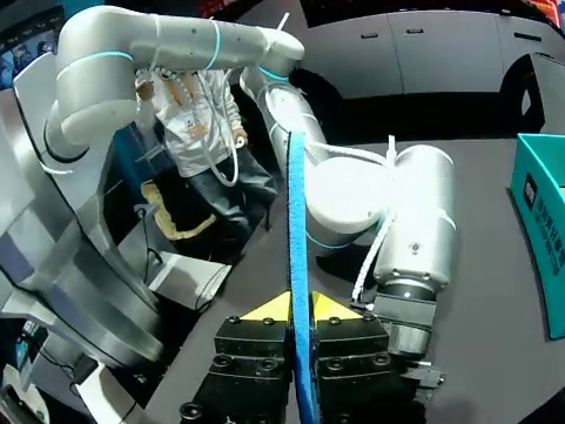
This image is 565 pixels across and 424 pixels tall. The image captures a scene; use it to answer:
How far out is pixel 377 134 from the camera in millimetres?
2352

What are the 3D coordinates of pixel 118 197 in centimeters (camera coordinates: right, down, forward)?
(-70.5, -5.3, 89.7)

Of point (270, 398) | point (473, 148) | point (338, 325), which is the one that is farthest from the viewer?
point (473, 148)

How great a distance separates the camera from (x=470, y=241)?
362mm

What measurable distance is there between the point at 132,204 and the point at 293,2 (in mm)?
2249

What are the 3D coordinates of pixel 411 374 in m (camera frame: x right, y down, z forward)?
(0.130, 0.172, 0.193)

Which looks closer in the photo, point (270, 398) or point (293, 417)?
point (270, 398)

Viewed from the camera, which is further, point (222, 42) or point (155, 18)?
point (222, 42)

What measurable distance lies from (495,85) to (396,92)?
1.047 m

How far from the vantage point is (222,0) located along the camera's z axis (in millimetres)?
3792

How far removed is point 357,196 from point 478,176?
43.5cm

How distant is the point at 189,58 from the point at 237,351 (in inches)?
16.16

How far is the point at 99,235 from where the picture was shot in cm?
55.2

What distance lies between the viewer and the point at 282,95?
462mm

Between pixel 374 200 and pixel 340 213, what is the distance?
4.7 cm

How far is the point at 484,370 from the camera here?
196mm

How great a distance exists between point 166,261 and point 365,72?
88.67 inches

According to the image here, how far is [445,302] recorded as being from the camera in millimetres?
306

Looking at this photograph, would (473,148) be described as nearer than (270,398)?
No

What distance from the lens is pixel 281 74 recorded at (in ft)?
1.595

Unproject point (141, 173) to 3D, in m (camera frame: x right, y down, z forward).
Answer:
(-1.263, -0.332, 1.953)

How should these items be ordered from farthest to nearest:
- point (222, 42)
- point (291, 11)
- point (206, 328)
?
point (291, 11) > point (206, 328) > point (222, 42)

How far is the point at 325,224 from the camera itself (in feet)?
0.988
